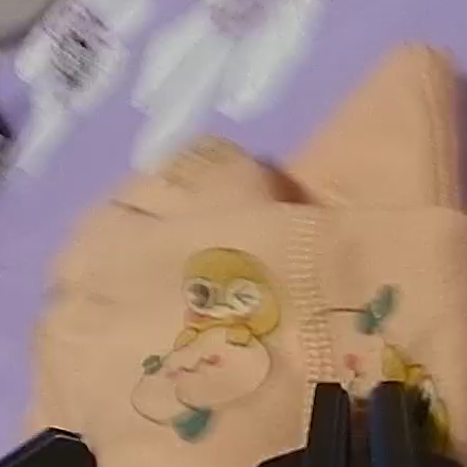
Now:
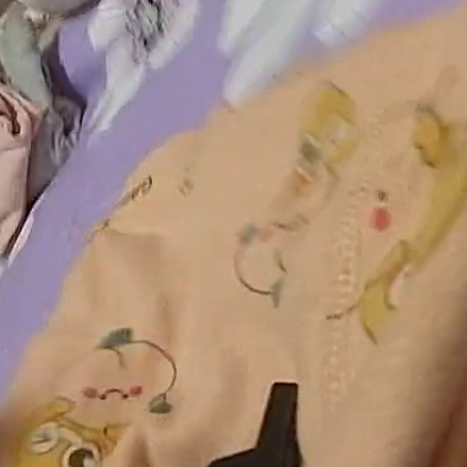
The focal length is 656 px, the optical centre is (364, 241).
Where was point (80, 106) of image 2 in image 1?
[3, 136]
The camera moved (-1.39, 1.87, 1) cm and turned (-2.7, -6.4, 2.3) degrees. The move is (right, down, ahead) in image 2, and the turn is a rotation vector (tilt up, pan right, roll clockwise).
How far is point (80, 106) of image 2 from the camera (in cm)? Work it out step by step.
Same point in image 1: (3, 136)
Lens distortion: too large to triangulate
Depth ~ 65.9 cm
